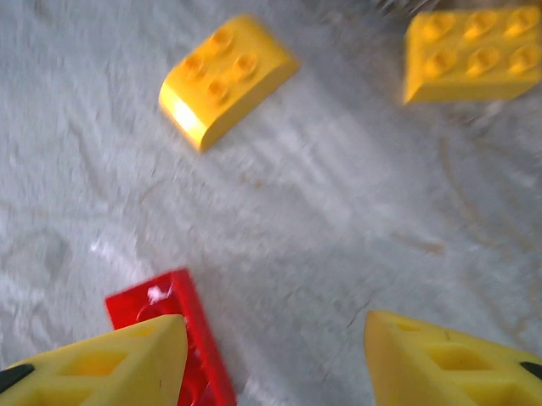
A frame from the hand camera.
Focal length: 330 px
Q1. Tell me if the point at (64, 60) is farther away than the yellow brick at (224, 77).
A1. yes

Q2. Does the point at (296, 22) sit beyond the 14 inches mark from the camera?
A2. no

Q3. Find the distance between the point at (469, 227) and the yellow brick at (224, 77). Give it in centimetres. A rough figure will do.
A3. Taking depth into account, the point at (469, 227) and the yellow brick at (224, 77) are 13 centimetres apart.

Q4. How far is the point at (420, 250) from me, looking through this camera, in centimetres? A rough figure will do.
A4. From where the picture was taken, the point at (420, 250) is about 15 centimetres away.

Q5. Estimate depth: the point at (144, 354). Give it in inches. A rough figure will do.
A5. The camera is separated from the point at (144, 354) by 3 inches.

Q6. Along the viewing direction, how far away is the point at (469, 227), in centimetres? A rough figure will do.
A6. The distance between the lens and the point at (469, 227) is 15 centimetres.

